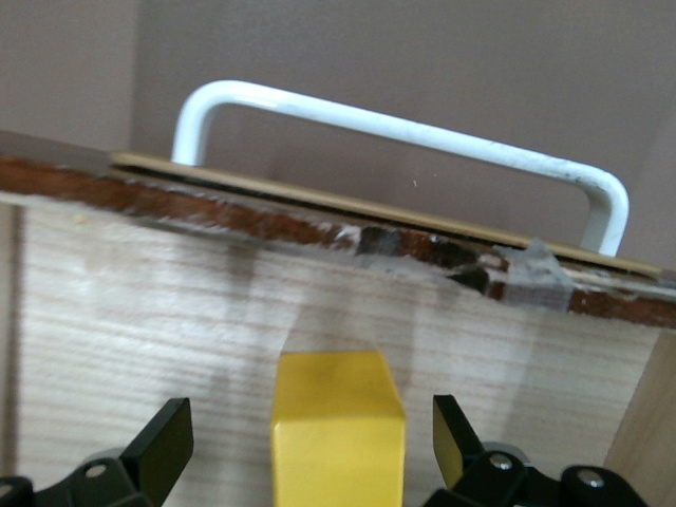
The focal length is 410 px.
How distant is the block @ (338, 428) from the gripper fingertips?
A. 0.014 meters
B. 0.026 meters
B
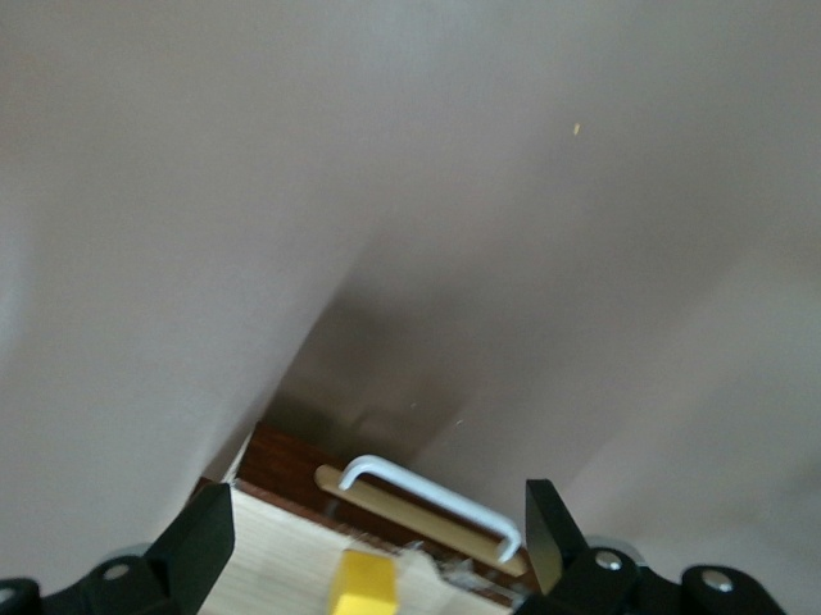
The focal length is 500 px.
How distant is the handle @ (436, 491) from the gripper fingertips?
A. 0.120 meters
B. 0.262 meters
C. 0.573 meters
B
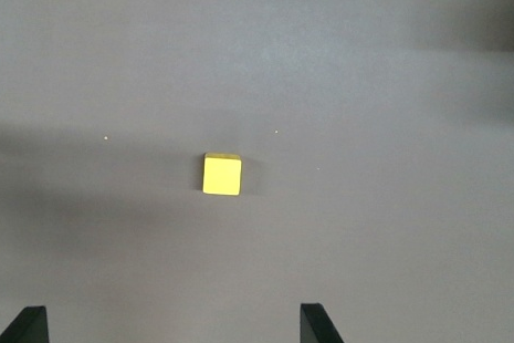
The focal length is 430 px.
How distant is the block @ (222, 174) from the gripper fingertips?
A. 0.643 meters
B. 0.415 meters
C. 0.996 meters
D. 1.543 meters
B
